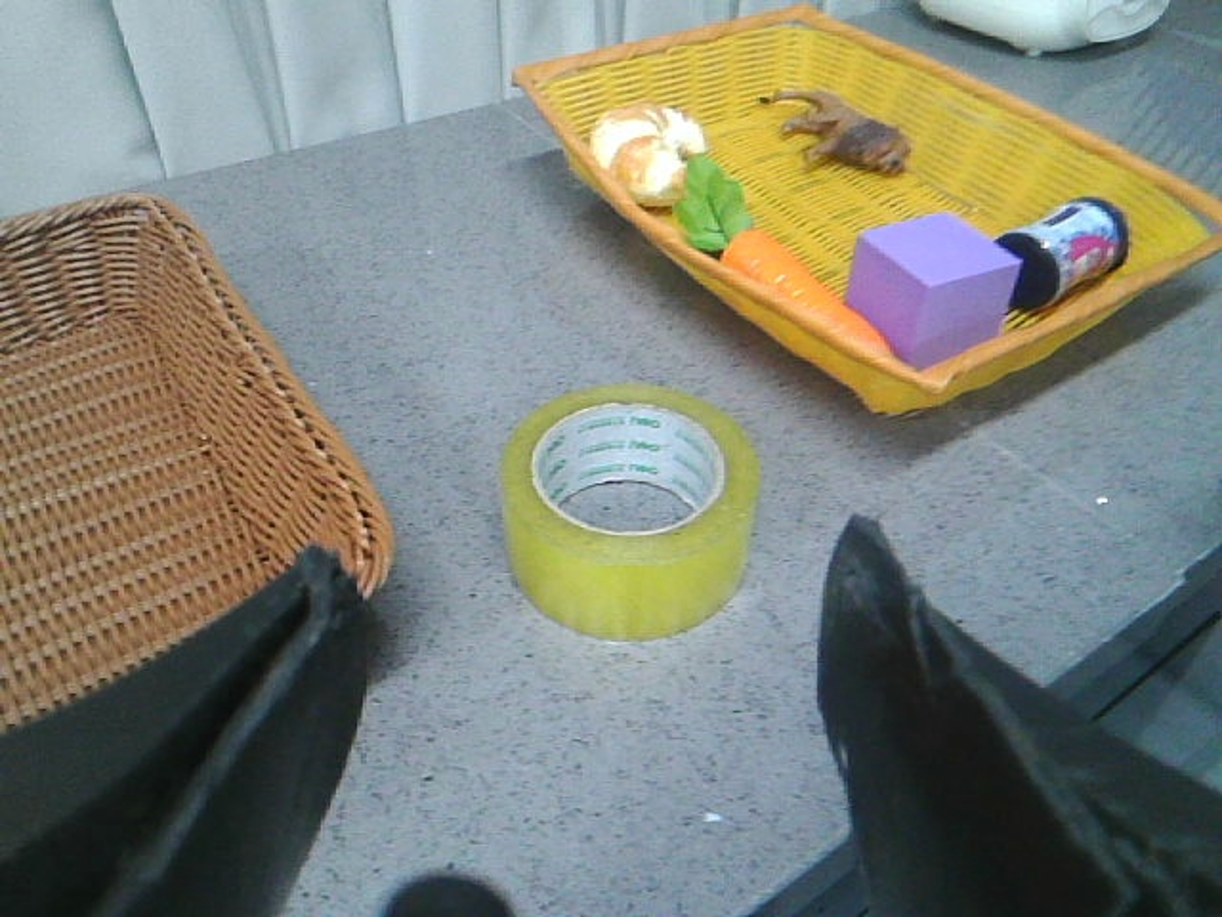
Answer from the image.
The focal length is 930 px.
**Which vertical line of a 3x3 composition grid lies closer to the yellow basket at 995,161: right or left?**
right

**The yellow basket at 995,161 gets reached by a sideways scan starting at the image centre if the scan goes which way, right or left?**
right

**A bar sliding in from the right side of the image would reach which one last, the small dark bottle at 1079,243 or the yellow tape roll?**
the yellow tape roll

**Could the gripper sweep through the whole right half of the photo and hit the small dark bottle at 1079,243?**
yes

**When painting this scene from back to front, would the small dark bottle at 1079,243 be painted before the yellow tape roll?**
yes

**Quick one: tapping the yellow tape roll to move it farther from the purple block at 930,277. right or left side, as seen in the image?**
right

